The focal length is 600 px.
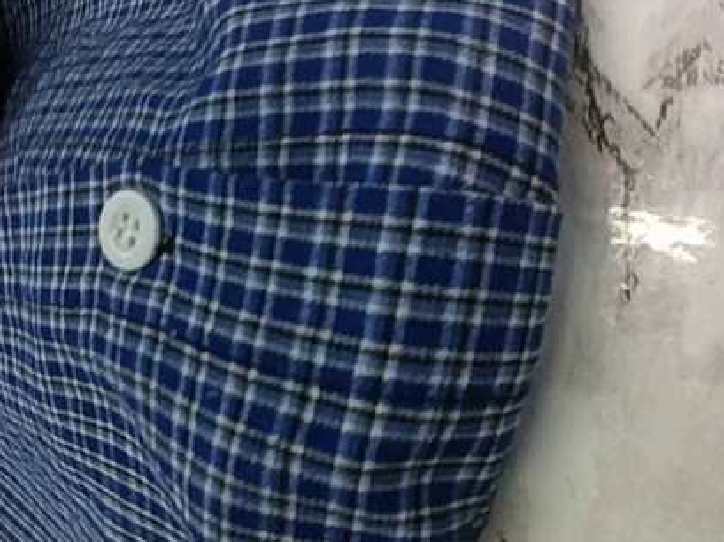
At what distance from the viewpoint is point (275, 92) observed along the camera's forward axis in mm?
82

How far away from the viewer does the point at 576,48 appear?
0.273 feet

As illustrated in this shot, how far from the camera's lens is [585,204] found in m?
0.084

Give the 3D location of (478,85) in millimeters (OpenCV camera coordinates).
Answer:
(15, -23, 72)

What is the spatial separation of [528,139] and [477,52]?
13 millimetres

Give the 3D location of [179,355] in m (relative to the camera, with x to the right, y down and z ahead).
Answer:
(-0.027, 0.012, 0.084)

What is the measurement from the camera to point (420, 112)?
2.88 inches

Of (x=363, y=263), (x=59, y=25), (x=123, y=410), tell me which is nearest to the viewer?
(x=363, y=263)

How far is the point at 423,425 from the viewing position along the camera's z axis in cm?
7.2

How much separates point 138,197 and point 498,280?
0.054 metres

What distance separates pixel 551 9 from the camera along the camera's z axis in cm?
7.4

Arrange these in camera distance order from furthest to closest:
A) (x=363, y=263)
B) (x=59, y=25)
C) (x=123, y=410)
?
(x=59, y=25) → (x=123, y=410) → (x=363, y=263)

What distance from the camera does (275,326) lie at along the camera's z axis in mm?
76

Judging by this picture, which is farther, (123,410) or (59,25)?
(59,25)

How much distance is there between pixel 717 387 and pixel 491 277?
3.7 centimetres

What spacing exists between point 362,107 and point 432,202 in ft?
0.058

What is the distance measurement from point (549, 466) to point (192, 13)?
4.55 inches

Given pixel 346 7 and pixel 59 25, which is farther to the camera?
pixel 59 25

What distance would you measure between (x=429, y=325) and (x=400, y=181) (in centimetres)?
1.8

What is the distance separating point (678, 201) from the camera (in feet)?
0.246

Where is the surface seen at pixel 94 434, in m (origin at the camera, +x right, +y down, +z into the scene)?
(-0.056, 0.034, 0.113)

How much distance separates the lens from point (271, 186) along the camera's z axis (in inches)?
2.96

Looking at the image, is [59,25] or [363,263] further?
[59,25]
